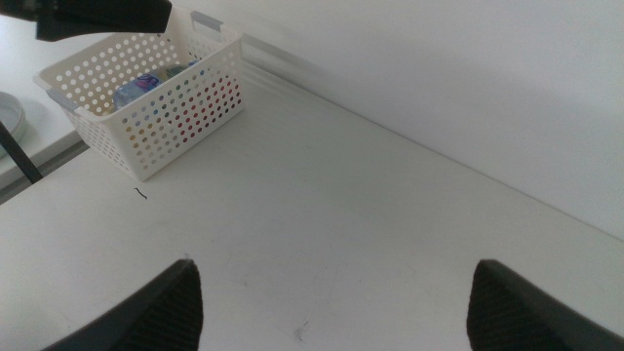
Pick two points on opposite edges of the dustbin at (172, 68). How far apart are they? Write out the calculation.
Physical size ≈ 28.3 cm
Edge pixels: (80, 135), (229, 28)
Size in the image = sqrt((229 - 80)^2 + (135 - 28)^2) = 183 px
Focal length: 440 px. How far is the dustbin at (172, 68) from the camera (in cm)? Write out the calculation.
Depth = focal length * physical size / size in the image = 440 * 28.3 / 183 = 68.0 cm
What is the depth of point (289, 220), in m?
0.629
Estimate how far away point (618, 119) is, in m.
0.497
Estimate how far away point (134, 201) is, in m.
0.662
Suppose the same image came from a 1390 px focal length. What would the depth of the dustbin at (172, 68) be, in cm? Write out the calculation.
Depth = focal length * physical size / size in the image = 1390 * 28.3 / 183 = 215.0 cm
